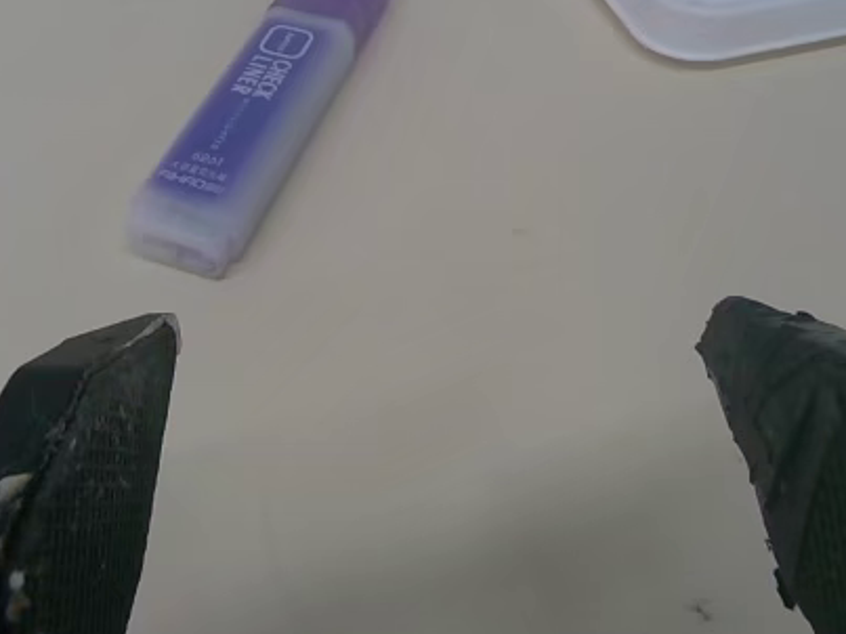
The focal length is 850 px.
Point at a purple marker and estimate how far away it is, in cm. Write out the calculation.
Location: (261, 108)
Opposite edges: (221, 76), (309, 139)
Size in pixels = sqrt((309 - 221)**2 + (139 - 76)**2) = 108 px
True size ~ 2.6 cm
Depth = focal length * true size / size in pixels = 850 * 2.6 / 108 = 20.5 cm
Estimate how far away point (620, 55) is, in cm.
23.8
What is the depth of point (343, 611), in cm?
13.2
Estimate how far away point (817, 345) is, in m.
0.080
